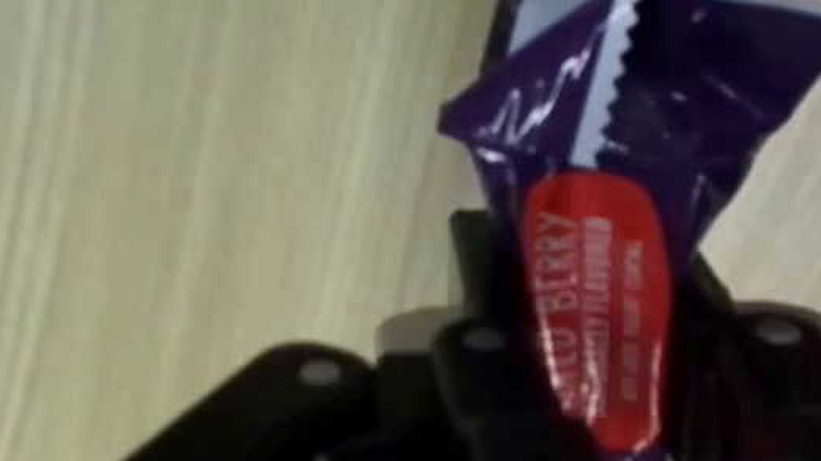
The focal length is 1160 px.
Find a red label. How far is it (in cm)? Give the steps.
Pixel: (594, 285)
Endpoints: (579, 172), (629, 454)
Size in pixels = √((629 − 579)² + (454 − 172)²) = 286 px
Actual size ≈ 3.5 cm
Distance = focal length × actual size / size in pixels = 1160 × 3.5 / 286 = 14.2 cm
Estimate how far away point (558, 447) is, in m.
0.10
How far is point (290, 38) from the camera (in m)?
0.27
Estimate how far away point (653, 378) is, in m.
0.14
